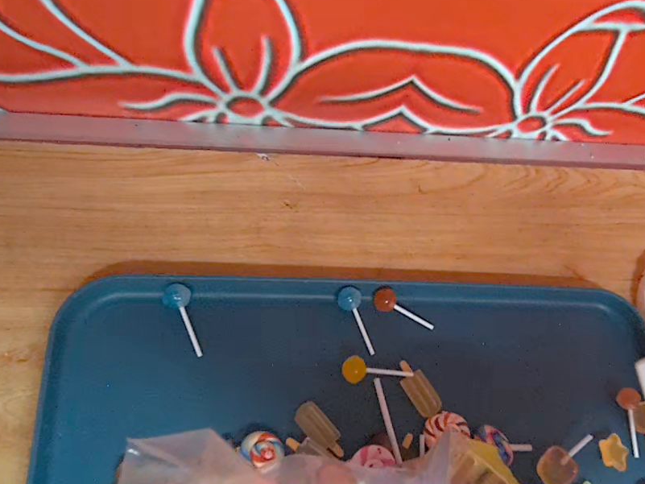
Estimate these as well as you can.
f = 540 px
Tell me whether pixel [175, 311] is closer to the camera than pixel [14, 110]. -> Yes.
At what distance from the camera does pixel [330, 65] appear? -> 38.5 centimetres.
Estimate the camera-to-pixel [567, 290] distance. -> 36.4 centimetres.
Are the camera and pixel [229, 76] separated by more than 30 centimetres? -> Yes.
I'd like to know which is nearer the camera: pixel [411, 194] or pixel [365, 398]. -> Pixel [365, 398].
